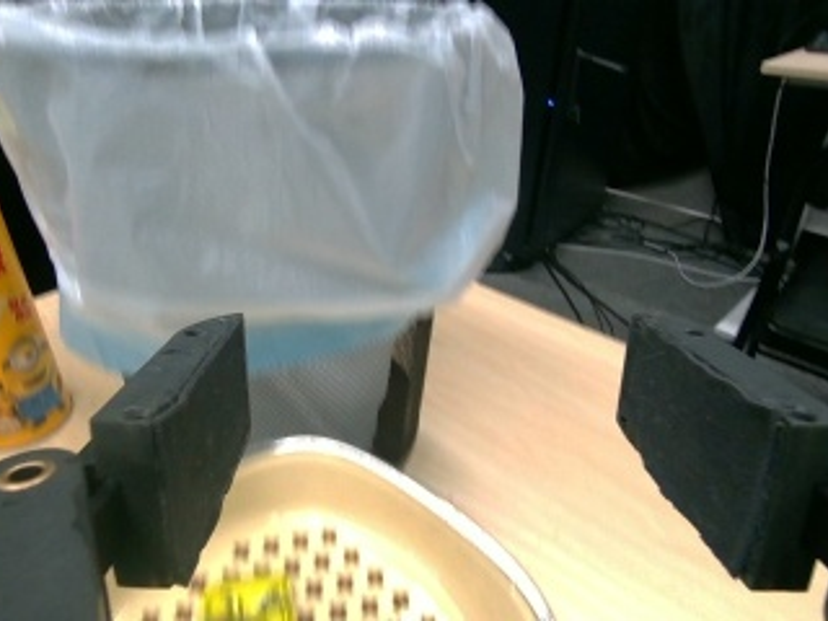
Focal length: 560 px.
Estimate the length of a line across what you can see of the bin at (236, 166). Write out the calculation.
Physical span ≈ 20.5 cm
Opposite edges: (42, 232), (505, 232)
Apparent span = 505 - 42 = 463 px
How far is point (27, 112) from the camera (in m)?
0.20
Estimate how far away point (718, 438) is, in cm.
7.3
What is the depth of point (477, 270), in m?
0.26
